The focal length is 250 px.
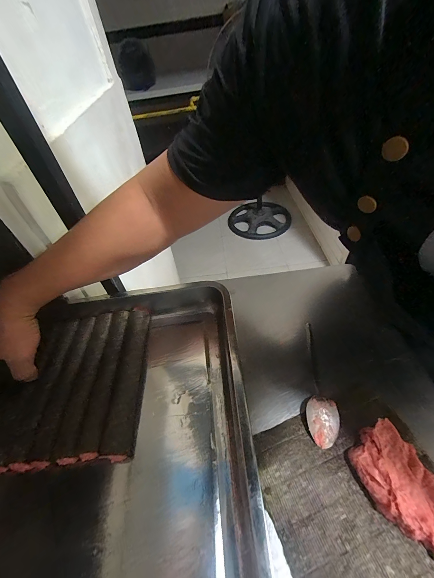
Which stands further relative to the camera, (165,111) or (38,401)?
(165,111)

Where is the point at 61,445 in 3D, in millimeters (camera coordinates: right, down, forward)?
(-184, 186, 297)

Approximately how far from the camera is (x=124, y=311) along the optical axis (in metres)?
0.42

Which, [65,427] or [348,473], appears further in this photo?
[65,427]

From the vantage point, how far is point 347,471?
0.27 m

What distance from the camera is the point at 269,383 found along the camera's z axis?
1.154ft

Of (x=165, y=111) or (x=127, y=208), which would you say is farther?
(x=165, y=111)

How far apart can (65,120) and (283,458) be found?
2.148 ft

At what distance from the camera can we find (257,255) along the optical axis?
66.98 inches

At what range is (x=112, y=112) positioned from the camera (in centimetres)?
74.0

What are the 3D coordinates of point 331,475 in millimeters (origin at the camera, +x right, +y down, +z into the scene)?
(124, 202, 272)

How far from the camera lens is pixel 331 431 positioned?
0.30m

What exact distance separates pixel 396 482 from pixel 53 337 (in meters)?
0.47

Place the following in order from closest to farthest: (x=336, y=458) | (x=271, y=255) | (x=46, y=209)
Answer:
(x=336, y=458)
(x=46, y=209)
(x=271, y=255)

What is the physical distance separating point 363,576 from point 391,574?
0.080 feet

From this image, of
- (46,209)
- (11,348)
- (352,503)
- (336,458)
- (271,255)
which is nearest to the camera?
(352,503)

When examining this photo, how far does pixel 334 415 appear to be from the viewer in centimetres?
30.2

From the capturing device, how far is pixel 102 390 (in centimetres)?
33.5

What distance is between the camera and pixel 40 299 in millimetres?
322

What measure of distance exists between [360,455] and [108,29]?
243.1 centimetres

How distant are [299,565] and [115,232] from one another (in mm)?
388

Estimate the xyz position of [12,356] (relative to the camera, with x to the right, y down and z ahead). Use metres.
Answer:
(-0.256, 0.085, 0.314)

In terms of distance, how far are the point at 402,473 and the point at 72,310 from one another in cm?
48.8
